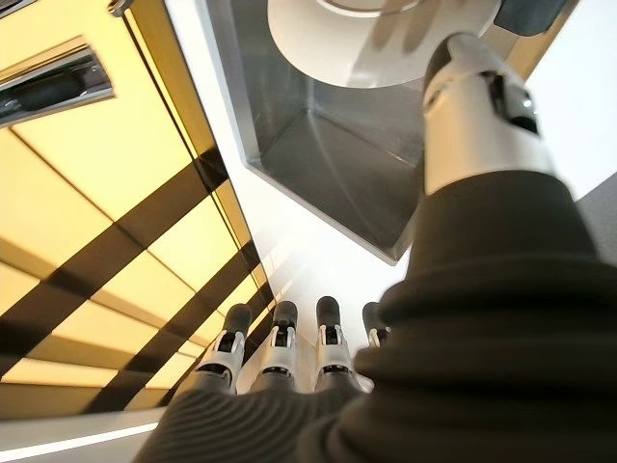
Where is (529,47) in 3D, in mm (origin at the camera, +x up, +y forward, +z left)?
(146, 228, -173)

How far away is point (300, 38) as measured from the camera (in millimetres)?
273

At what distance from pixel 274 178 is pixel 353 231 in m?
0.220

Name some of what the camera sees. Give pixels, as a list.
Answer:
- plate [372,40]

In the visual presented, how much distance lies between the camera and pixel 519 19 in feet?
0.732

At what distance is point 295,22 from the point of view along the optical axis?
27.5cm

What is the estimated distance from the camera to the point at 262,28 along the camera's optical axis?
0.460 meters

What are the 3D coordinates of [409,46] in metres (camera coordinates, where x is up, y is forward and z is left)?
(0.156, 0.244, -0.085)

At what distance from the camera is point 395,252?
58.3 centimetres

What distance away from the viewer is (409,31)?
24.3cm

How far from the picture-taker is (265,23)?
1.501 feet

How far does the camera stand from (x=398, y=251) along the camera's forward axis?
0.579 metres
